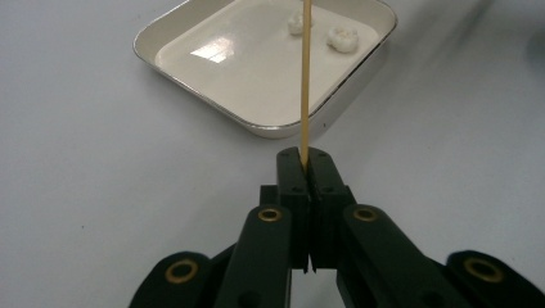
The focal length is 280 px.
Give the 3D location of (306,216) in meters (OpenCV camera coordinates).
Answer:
(0.010, 0.017, 0.077)

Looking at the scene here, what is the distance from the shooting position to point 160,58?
210 mm

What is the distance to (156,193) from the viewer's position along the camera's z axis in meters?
0.15

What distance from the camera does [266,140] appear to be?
0.16 metres

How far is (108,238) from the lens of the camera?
13.6cm

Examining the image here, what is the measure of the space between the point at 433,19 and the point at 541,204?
159 mm

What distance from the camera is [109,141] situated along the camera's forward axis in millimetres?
170

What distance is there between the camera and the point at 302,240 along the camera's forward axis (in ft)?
0.25

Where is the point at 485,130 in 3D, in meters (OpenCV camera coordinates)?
(0.123, -0.013, 0.159)

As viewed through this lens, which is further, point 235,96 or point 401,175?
point 235,96

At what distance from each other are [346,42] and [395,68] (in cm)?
3.8

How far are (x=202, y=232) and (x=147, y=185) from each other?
0.04 metres

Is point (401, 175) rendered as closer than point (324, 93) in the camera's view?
Yes

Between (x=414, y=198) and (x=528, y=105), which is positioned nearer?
(x=414, y=198)

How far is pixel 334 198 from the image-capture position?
0.245 feet

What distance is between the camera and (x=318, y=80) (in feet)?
0.61

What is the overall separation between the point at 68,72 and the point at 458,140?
271 mm

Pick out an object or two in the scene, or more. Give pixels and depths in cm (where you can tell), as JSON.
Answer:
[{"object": "thin wooden skewer", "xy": [306, 77]}, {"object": "tray", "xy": [193, 28], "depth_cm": 22.8}]
